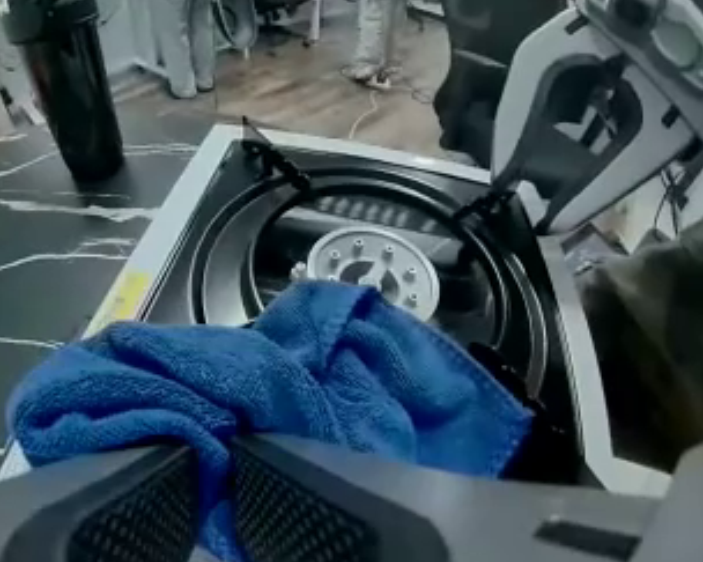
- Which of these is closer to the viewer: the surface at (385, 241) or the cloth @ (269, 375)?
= cloth @ (269, 375)
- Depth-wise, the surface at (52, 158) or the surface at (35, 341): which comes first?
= surface at (35, 341)
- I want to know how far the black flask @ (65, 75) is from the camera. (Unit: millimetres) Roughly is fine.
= 203
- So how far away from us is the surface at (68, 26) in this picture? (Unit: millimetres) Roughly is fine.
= 174
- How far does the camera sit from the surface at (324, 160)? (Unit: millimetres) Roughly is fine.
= 241
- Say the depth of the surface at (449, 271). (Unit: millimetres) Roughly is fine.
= 202
